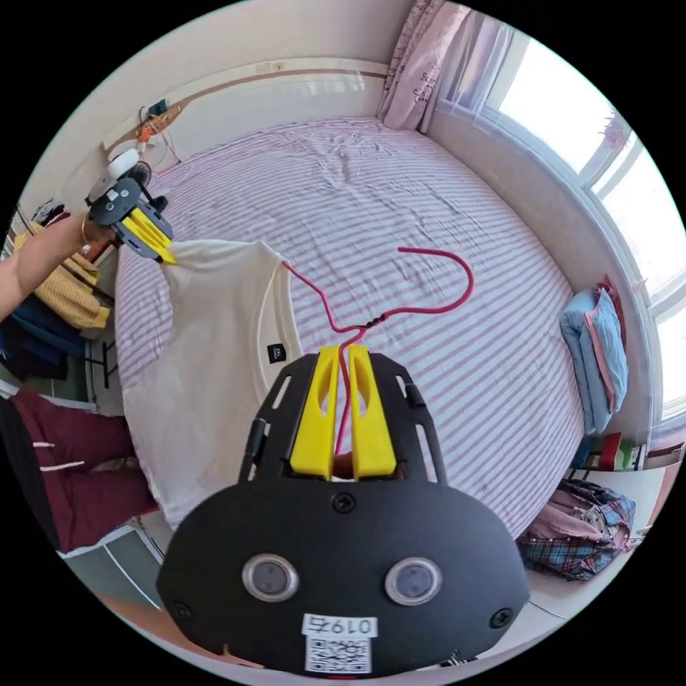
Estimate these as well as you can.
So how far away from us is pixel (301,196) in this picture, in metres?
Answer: 0.648 m
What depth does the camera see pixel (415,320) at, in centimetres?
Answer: 53.9 cm
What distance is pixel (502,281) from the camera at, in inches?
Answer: 24.1 in
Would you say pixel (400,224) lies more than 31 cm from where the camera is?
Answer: Yep
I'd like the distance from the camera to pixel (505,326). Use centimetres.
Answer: 56.1 cm
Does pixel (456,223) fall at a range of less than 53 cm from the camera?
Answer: Nope
